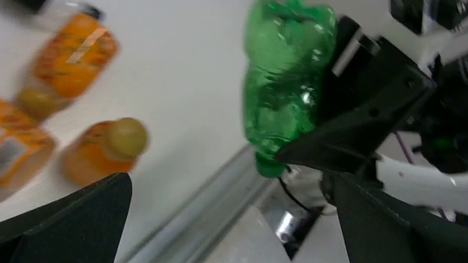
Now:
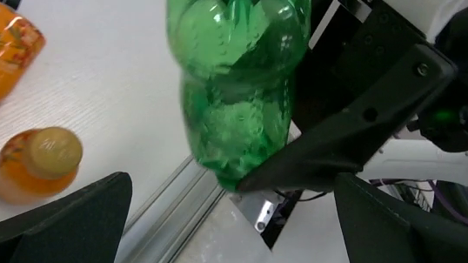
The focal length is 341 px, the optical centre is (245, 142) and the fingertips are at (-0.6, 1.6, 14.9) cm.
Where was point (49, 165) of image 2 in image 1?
[124, 149]
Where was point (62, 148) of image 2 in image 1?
[136, 135]
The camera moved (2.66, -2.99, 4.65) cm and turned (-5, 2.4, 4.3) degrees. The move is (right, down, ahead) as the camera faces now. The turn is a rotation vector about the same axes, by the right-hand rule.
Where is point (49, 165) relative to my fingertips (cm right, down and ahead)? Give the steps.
Match in image 1: (124, 149)
Lens distortion: small
With the camera's turn undone = (124, 149) rotated by (5, -2.4, -4.3) degrees = (107, 129)
Parallax in x = 107 - 49 = 58 px
Pixels from centre = 107 - 245 = -138 px
Depth = (focal length * move right - pixels from centre * move ahead) / parallax = (341 * 2.66 - (-138) * 4.65) / 58 = (907.06 - (-641.7)) / 58 = 1548.76 / 58 = 26.7 cm
Right of the camera ≈ -15.5 cm
Down from the camera ≈ 1.9 cm
From the fingertips = (right, down, depth) - fingertips = (-15.5, 1.9, 26.7) - (-0.6, 1.6, 14.9) = (-14.9, 0.3, 11.8) cm
Between the fingers? no
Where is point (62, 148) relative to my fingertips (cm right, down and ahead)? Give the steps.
Match in image 1: (136, 135)
Lens distortion: small
With the camera's turn undone = (136, 135) rotated by (5, -2.4, -4.3) degrees = (118, 114)
Parallax in x = 118 - 62 = 56 px
Pixels from centre = 118 - 245 = -127 px
Depth = (focal length * move right - pixels from centre * move ahead) / parallax = (341 * 2.66 - (-127) * 4.65) / 56 = (907.06 - (-590.55)) / 56 = 1497.61 / 56 = 26.7 cm
Right of the camera = (x - centre x) * depth / focal length = (62 - 245) * 26.7 / 341 = -14.3 cm
Down from the camera = (y - centre y) * depth / focal length = (148 - 142) * 26.7 / 341 = 0.5 cm
From the fingertips = (right, down, depth) - fingertips = (-14.3, 0.5, 26.7) - (-0.6, 1.6, 14.9) = (-13.7, -1.1, 11.8) cm
Between the fingers? no
